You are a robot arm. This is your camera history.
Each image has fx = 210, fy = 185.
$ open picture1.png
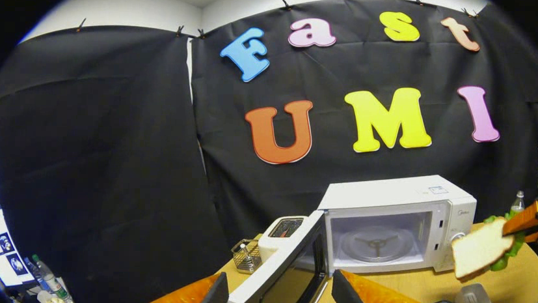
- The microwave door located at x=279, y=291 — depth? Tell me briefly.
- Roughly 25.4 centimetres.
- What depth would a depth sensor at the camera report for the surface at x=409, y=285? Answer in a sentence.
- That's 32.5 centimetres.
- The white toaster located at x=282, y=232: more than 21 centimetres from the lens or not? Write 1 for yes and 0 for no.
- 1
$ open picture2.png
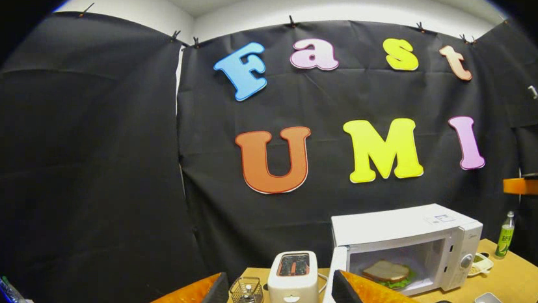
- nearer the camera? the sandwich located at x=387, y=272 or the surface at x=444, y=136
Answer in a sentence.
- The sandwich located at x=387, y=272 is closer to the camera.
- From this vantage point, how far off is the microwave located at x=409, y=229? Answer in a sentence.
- I'd say 37.8 centimetres.
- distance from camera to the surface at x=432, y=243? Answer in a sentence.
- Its depth is about 38.2 centimetres.
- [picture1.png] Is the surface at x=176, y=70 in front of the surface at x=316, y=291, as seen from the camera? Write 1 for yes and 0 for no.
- 0
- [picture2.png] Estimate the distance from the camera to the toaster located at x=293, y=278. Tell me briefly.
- 37.6 centimetres, roughly.
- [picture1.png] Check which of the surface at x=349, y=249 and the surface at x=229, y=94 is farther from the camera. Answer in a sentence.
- The surface at x=229, y=94 sits farther back.
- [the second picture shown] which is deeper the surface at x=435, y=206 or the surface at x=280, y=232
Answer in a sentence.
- I'd go with the surface at x=280, y=232.
